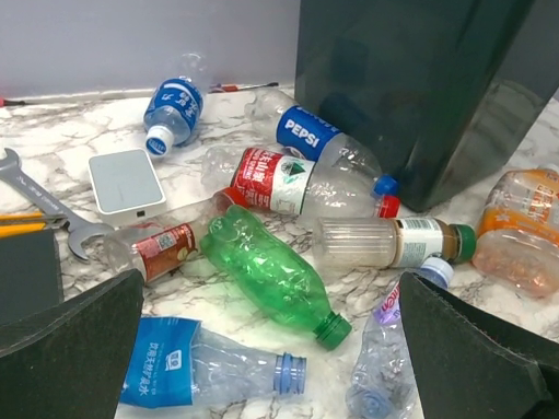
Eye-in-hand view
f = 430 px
(1) If this photo were placed immediately to the right of another photo, would the orange juice bottle at column 535, row 227 be closer to the join than to this photo's outer edge?
Solution: no
(2) If the camera pans left, does the blue label at column 159, row 374 leave the frame earlier or later than whatever is at the centre right now?
Solution: later
(3) Is it true that the blue label at column 159, row 374 is anywhere but the left half of the image?
Solution: no
(4) Turning the picture a quarter turn counterclockwise, is the orange juice bottle at column 535, row 227 then above or below the red label at column 163, row 252?
Solution: above
(5) As the wrist camera sees it, which direction, left or right, brings the gripper toward contact with the red label at column 163, row 252?
Solution: left
